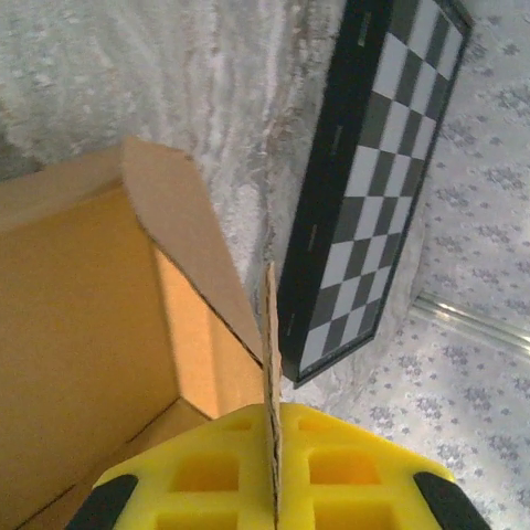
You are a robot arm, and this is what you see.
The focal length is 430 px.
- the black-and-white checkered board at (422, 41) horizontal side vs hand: right
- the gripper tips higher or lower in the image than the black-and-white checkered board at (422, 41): lower
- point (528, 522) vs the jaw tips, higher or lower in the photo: lower
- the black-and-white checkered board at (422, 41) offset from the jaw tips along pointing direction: 33 cm
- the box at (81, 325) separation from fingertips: 17 cm
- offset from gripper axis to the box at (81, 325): left by 10 cm / down by 5 cm
